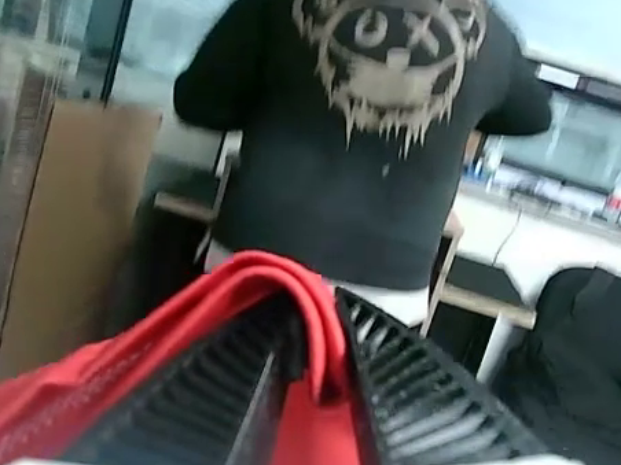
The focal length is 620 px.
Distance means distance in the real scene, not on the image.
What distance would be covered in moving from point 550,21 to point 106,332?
1.648m

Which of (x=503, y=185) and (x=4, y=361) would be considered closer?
(x=4, y=361)

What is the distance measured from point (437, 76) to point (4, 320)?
3.234ft

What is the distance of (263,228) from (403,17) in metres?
0.367

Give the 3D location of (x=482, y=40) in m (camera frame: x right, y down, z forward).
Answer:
(0.245, -0.274, 0.869)

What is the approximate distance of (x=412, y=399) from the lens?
0.098m

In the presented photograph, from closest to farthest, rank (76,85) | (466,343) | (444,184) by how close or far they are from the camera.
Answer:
(444,184)
(76,85)
(466,343)

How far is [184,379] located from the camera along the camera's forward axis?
0.336ft

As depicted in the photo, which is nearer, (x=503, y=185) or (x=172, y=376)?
(x=172, y=376)

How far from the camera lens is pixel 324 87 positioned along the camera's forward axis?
882 millimetres

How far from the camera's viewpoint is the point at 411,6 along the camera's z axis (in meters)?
0.842

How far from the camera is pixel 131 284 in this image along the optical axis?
69.93 inches

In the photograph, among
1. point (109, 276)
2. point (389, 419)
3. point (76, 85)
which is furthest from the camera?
point (109, 276)

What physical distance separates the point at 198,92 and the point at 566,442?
5.004ft

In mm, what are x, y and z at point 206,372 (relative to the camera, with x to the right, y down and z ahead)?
(-17, 23, 104)

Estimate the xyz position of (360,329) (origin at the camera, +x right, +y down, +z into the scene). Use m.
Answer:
(0.010, 0.018, 0.119)

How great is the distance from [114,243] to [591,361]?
1.477 m

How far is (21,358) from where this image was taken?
4.521ft

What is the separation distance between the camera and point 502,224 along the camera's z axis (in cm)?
220.0

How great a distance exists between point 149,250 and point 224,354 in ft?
5.777

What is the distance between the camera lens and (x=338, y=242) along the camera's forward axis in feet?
3.051

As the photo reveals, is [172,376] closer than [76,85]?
Yes

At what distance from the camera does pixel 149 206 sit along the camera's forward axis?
174.8cm
